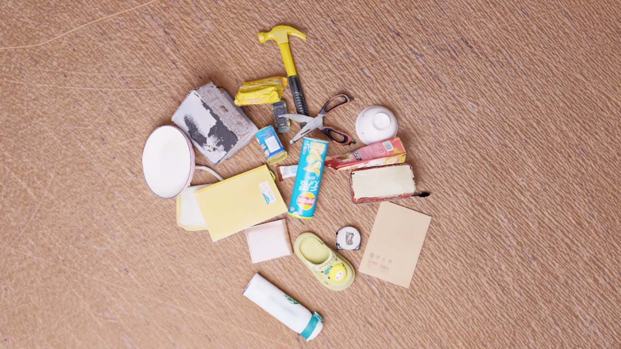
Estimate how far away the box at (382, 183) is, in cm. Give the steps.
Opposite edges: (350, 188), (414, 180)
Physical size across the line of sight ~ 17.2 cm
Size in the image = sqrt((414 - 350)**2 + (188 - 180)**2) = 64 px
Focal length ~ 450 px
Depth = focal length * physical size / size in the image = 450 * 17.2 / 64 = 120.9 cm
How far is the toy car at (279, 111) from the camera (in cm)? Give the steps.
Opposite edges: (277, 101), (284, 132)
Physical size across the line of sight ~ 8.7 cm
Size in the image = sqrt((284 - 277)**2 + (132 - 101)**2) = 32 px
Depth = focal length * physical size / size in the image = 450 * 8.7 / 32 = 122.3 cm
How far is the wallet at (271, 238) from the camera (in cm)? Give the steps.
Opposite edges: (248, 246), (289, 236)
Physical size across the line of sight ~ 11.5 cm
Size in the image = sqrt((289 - 248)**2 + (246 - 236)**2) = 42 px
Depth = focal length * physical size / size in the image = 450 * 11.5 / 42 = 123.2 cm
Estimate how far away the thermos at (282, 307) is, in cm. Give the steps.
Opposite edges: (249, 281), (319, 332)
Physical size across the line of sight ~ 22.8 cm
Size in the image = sqrt((319 - 249)**2 + (332 - 281)**2) = 87 px
Depth = focal length * physical size / size in the image = 450 * 22.8 / 87 = 117.9 cm
